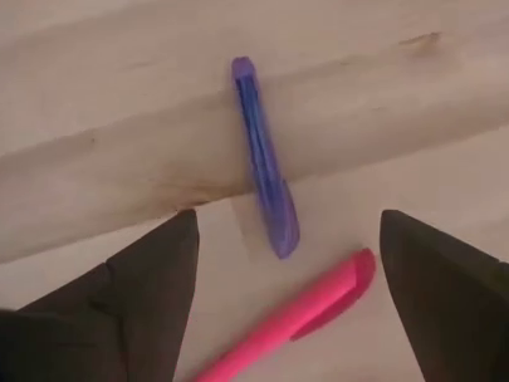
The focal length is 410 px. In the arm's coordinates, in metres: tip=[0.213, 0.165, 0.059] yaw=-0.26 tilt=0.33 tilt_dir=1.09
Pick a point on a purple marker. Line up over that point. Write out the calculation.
Purple marker: pixel (275, 200)
Where the gripper would land: (265, 194)
Offset right in the image ≈ 0.005 m
Offset up in the image ≈ -0.002 m
Image right, in the arm's axes = (cos(yaw), sin(yaw)) = (cos(-0.26), sin(-0.26)) = (0.966, -0.257)
Image up, in the arm's axes = (-sin(yaw), cos(yaw)) = (0.257, 0.966)
Move = offset right · image right + offset up · image up = 0.005 · (0.966, -0.257) + (-0.002) · (0.257, 0.966) = (0.004, -0.003) m
Target = tip + move = (0.213, 0.165) + (0.004, -0.003) = (0.217, 0.162) m
Distance to move = √(0.004² + (-0.003)²) = 0.005 m
Lined up already (within 0.02 m)? 0.005 < 0.02, so yes
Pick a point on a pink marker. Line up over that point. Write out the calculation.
Pink marker: pixel (339, 288)
Where the gripper would land: (265, 194)
Offset right in the image ≈ 0.033 m
Offset up in the image ≈ -0.041 m
Image right, in the arm's axes = (cos(yaw), sin(yaw)) = (cos(-0.26), sin(-0.26)) = (0.966, -0.257)
Image up, in the arm's axes = (-sin(yaw), cos(yaw)) = (0.257, 0.966)
Move = offset right · image right + offset up · image up = 0.033 · (0.966, -0.257) + (-0.041) · (0.257, 0.966) = (0.021, -0.048) m
Target = tip + move = (0.213, 0.165) + (0.021, -0.048) = (0.234, 0.117) m
Distance to move = √(0.021² + (-0.048)²) = 0.052 m
Lined up already (within 0.02 m)? 0.052 ≥ 0.02, so no
